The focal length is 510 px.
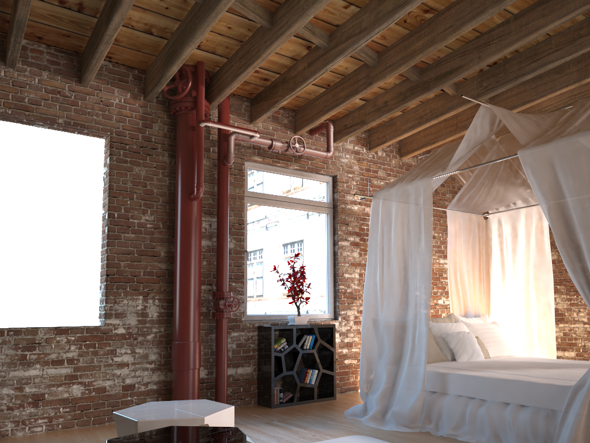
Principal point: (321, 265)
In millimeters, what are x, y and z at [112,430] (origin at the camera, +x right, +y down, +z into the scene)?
(-1769, 1406, 4333)

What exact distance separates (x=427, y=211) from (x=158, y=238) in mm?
2593

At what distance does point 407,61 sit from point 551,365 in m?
2.96

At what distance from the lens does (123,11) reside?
144 inches

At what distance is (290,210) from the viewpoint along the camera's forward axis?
6.03 m

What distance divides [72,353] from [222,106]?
2785mm

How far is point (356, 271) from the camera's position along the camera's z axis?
6.44 m

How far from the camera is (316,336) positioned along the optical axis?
564 cm

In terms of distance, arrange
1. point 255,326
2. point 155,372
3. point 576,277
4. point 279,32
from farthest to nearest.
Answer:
point 255,326
point 155,372
point 279,32
point 576,277

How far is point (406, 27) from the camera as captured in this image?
449 centimetres

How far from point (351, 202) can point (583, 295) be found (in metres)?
3.58

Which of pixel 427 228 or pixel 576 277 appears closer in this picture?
pixel 576 277

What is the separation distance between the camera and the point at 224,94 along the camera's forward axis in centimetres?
498

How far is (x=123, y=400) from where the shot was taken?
4.67 metres

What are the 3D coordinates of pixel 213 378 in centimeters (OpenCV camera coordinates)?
(-109, 115, 520)

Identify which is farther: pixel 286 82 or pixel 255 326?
pixel 255 326

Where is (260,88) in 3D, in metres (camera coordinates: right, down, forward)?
(-0.66, -1.90, 5.47)

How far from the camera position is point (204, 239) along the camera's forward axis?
5.26 m

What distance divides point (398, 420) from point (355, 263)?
102 inches

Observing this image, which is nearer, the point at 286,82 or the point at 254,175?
the point at 286,82

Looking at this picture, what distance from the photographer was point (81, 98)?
466 cm

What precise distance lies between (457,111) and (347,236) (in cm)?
195

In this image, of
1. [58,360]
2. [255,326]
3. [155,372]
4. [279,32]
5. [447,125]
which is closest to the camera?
[279,32]
